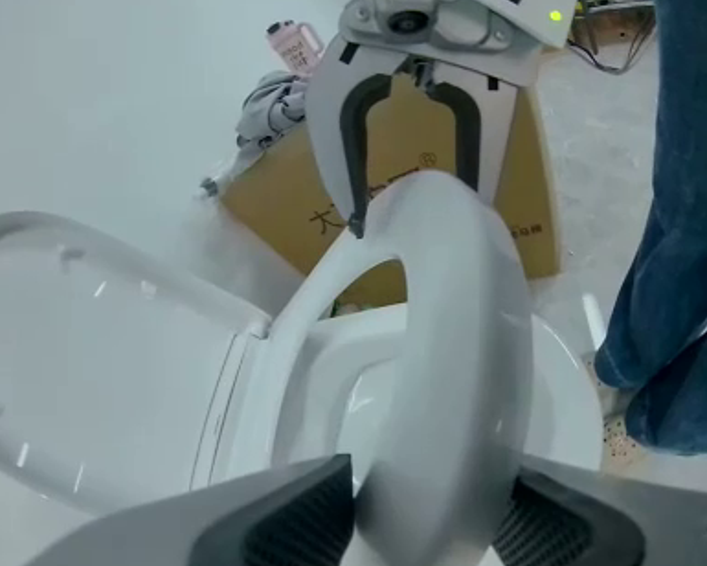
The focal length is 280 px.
If you measured straight from point (329,201) to point (630,107) with a ruler, what would you get? Tell me briefly.
The distance from point (329,201) to point (630,107) is 1479 millimetres.
Looking at this photo, what's the depth of point (186,214)? Tell me briefly.
In this image, the depth of point (186,214) is roughly 727 millimetres.
Please determine how far apart point (186,214) and point (441,116) are. Tell me briefly.
The Euclidean distance from point (186,214) to point (441,116) measures 666 millimetres.
